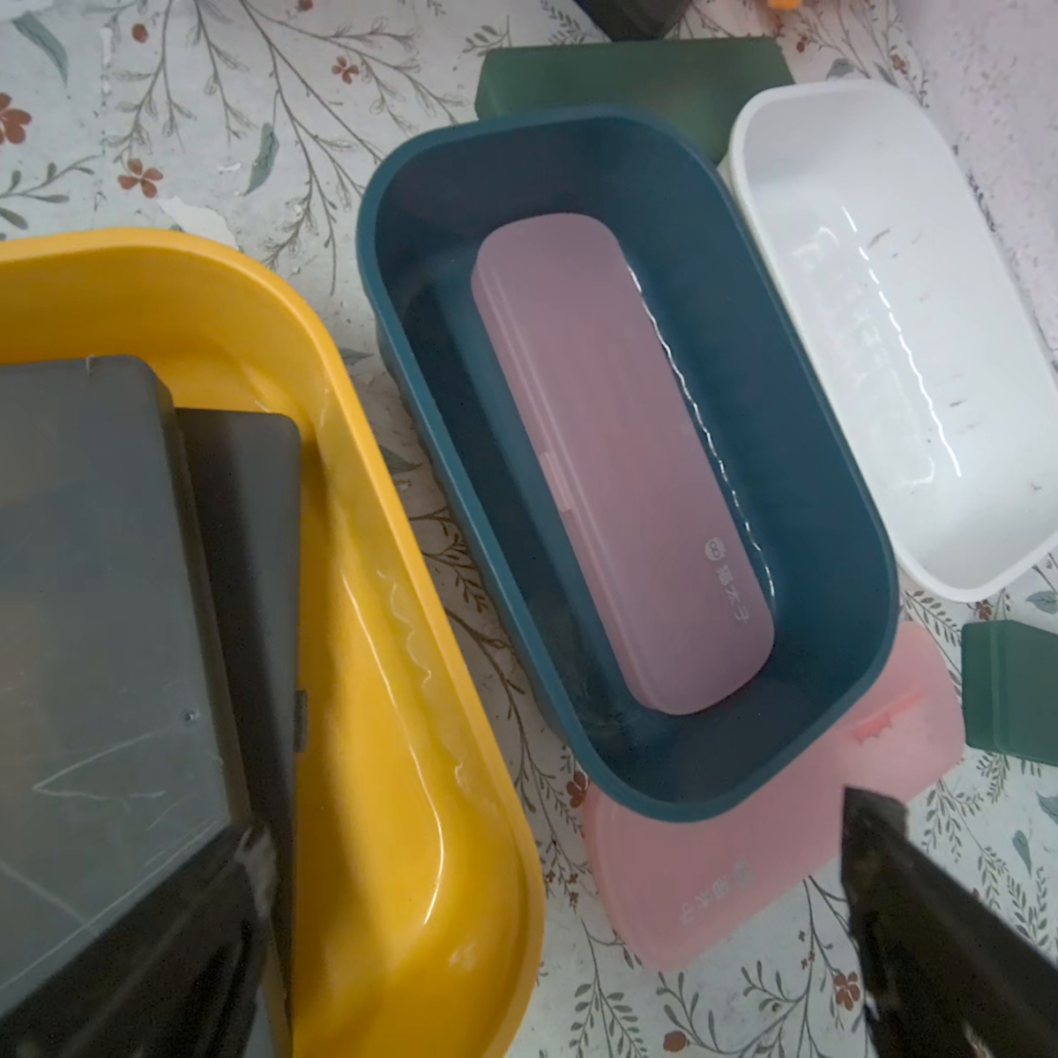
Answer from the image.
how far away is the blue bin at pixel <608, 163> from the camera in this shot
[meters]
Approximately 0.265 m
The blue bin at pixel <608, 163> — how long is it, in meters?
Approximately 0.247 m
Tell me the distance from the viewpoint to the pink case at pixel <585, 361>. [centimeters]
Approximately 26.6 cm
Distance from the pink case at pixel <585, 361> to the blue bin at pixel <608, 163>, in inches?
Approximately 3.3 in
